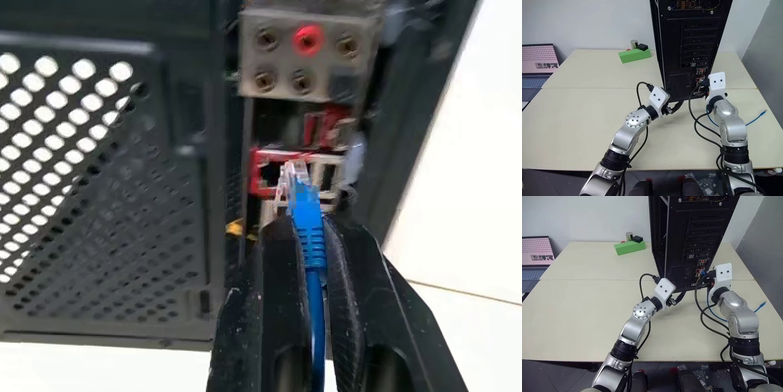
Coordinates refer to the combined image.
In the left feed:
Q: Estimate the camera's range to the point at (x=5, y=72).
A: 11.2 centimeters
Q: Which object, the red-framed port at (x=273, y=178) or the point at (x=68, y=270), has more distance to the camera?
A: The point at (x=68, y=270)
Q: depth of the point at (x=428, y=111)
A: 12.3 centimeters
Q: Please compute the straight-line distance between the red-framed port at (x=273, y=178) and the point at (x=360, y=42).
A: 5.4 centimeters
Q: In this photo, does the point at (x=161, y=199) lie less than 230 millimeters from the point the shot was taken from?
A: Yes
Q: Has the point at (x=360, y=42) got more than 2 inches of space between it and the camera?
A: Yes
